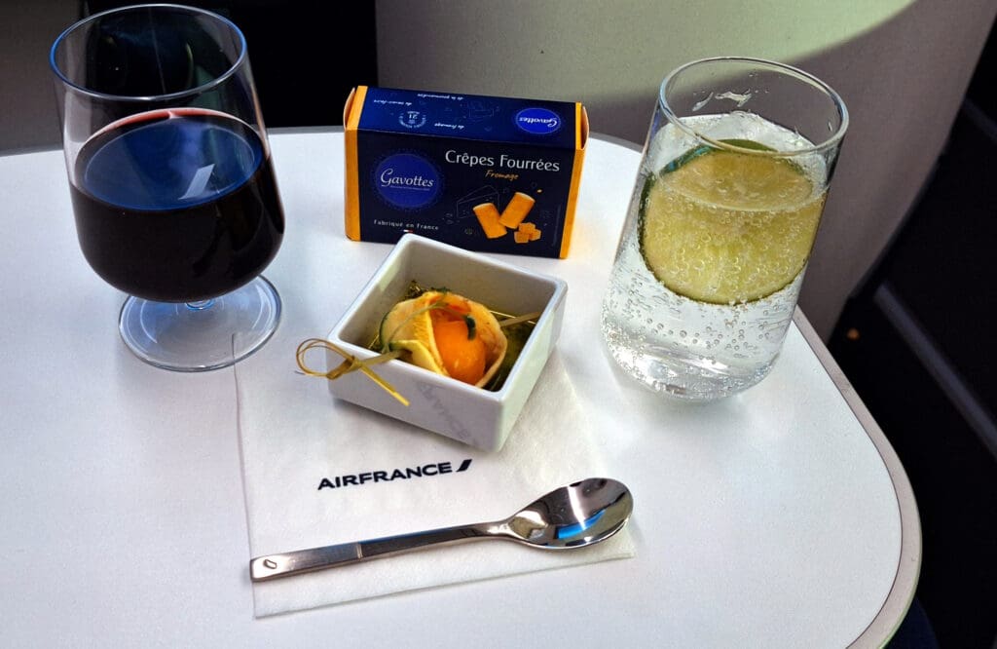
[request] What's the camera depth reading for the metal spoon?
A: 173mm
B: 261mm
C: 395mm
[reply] C
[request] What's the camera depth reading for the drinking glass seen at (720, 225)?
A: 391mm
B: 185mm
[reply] A
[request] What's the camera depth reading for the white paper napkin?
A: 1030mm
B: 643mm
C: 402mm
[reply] C
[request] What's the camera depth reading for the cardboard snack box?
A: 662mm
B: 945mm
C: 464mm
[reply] C
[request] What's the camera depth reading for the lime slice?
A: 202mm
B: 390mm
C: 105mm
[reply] B
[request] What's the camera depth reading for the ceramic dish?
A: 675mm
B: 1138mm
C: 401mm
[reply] C
